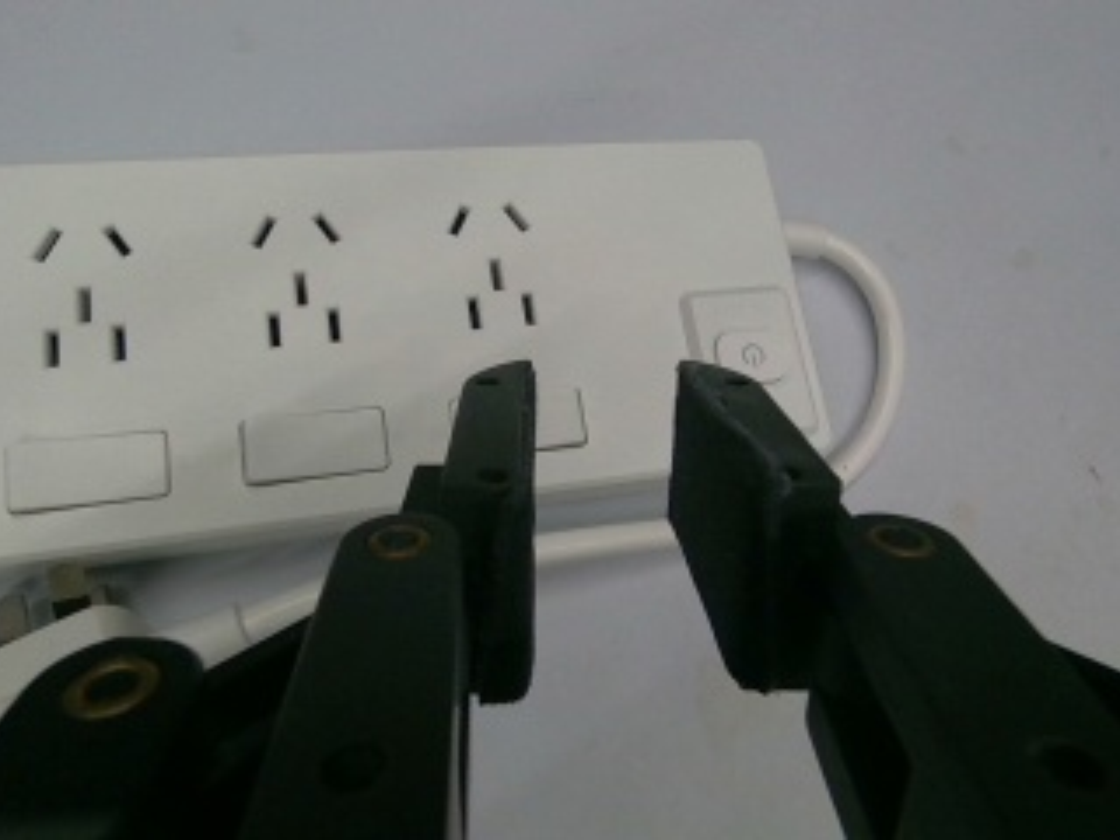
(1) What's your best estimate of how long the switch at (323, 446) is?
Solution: about 29 millimeters
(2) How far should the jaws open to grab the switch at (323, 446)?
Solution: about 13 millimeters
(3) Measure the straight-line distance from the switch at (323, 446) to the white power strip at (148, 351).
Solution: about 41 millimeters
